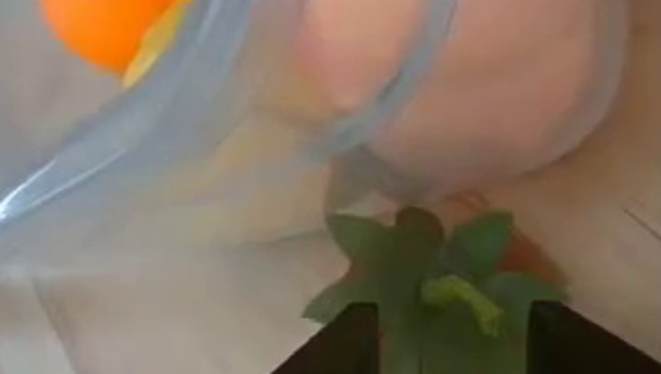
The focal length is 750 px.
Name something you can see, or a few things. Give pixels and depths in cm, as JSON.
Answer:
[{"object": "pink-red fruit", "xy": [455, 24], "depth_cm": 9.8}]

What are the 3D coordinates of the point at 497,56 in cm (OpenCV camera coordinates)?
(2.3, -1.8, 10.2)

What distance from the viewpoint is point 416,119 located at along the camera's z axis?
109 millimetres

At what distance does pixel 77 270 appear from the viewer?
291mm

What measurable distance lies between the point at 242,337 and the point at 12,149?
0.678 ft

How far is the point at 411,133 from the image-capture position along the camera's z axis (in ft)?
0.365

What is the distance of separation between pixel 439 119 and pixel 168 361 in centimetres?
15.3

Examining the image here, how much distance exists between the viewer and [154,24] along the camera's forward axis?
0.535ft

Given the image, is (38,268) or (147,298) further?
(38,268)

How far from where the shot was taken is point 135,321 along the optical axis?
251 mm

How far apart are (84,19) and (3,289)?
20.9 cm

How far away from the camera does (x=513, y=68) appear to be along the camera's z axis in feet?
0.341

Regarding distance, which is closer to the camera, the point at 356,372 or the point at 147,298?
the point at 356,372

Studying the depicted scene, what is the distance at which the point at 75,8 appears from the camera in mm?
181

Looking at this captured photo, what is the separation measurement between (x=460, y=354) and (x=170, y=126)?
0.070 meters

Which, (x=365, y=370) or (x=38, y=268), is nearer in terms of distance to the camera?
(x=365, y=370)

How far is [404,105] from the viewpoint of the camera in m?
0.106

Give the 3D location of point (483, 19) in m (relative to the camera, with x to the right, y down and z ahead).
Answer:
(0.020, -0.022, 0.098)
